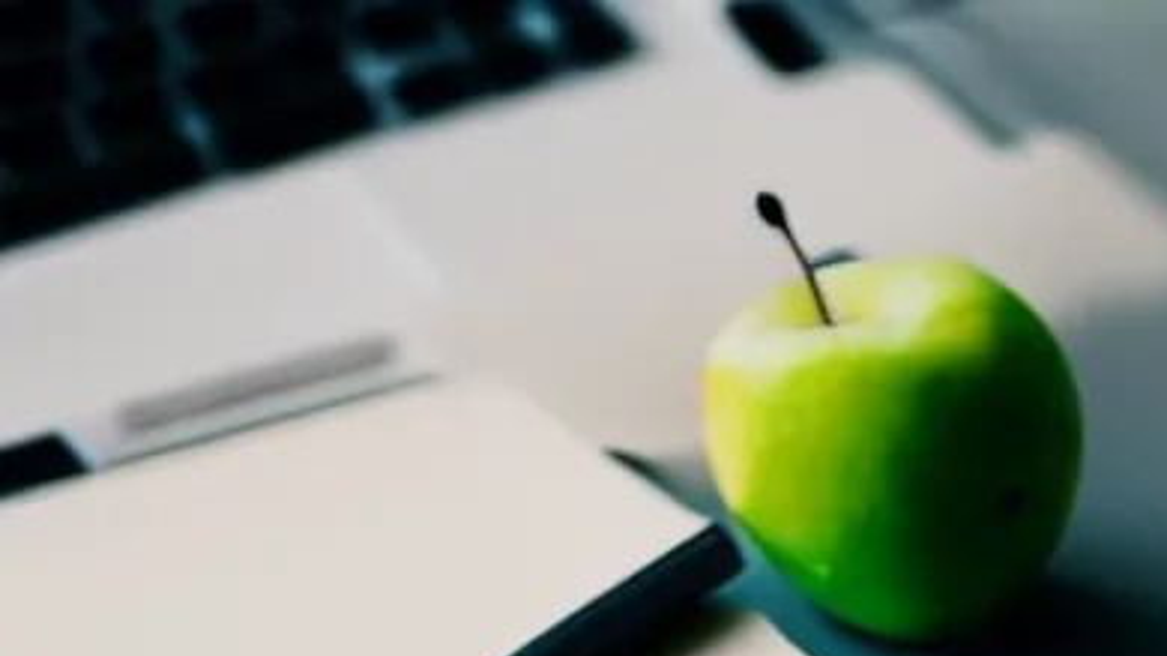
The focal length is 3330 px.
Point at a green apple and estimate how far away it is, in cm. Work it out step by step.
Position in the image: (896, 441)
Edges: (764, 199), (1027, 588)
Size in the image = √((1027 − 764)² + (588 − 199)²) = 470 px
Physical size ≈ 9.7 cm
Distance = focal length × physical size ÷ size in the image = 3330 × 9.7 ÷ 470 = 68.7 cm
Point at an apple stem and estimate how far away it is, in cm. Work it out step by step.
Position in the image: (791, 238)
Edges: (761, 193), (833, 322)
Size in the image = √((833 − 761)² + (322 − 193)²) = 148 px
Physical size ≈ 3.1 cm
Distance = focal length × physical size ÷ size in the image = 3330 × 3.1 ÷ 148 = 69.8 cm
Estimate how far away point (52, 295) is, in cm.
84.9
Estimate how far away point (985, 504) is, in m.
0.686
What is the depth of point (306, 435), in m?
0.770
